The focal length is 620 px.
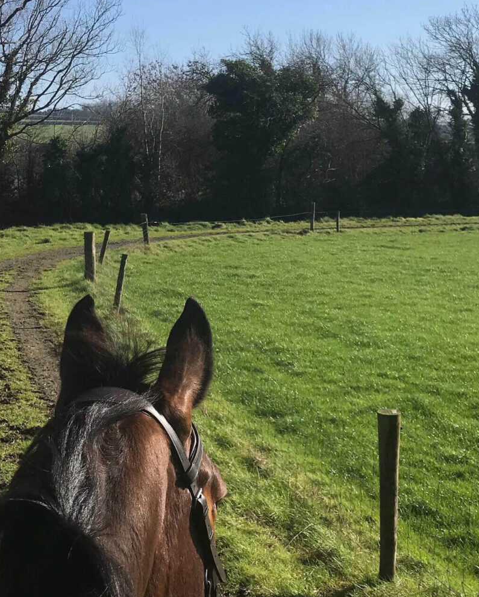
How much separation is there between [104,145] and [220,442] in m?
27.7

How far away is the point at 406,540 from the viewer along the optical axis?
549 cm

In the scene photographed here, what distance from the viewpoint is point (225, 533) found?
4998 mm

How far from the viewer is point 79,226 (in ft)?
94.4

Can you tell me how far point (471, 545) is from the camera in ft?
17.7

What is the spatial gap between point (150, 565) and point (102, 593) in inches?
11.5

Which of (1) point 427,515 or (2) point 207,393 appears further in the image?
(1) point 427,515

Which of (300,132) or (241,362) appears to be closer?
(241,362)

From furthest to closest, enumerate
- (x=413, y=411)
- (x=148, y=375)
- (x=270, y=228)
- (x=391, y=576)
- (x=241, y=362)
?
(x=270, y=228)
(x=241, y=362)
(x=413, y=411)
(x=391, y=576)
(x=148, y=375)

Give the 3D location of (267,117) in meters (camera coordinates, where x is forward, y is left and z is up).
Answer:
(34.47, -1.56, 10.16)

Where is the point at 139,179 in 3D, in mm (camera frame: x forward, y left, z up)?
(33750, 5435, 6502)

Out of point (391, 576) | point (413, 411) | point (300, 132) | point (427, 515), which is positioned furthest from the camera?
point (300, 132)

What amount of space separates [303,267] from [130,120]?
18634 millimetres

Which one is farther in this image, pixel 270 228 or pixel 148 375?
pixel 270 228

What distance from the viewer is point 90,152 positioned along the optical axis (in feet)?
105

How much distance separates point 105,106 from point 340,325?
28609mm

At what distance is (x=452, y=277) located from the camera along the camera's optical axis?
60.0 ft

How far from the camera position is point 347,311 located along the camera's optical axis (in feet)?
46.6

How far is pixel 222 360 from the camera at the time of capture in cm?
1075

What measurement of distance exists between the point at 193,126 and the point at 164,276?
793 inches

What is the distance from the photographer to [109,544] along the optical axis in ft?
4.35

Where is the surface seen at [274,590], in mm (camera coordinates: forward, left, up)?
(4380, -241, -1992)

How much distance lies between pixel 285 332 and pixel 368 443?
17.0 feet
